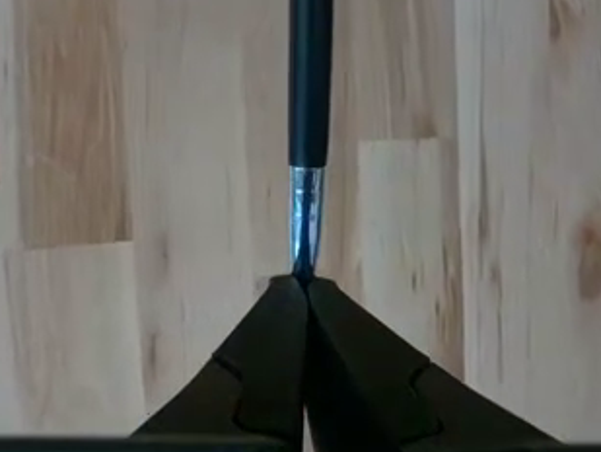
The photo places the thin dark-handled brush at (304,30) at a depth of 0.09 metres.
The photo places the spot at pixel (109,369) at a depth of 0.22 metres.
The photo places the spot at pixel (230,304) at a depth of 0.24 metres.
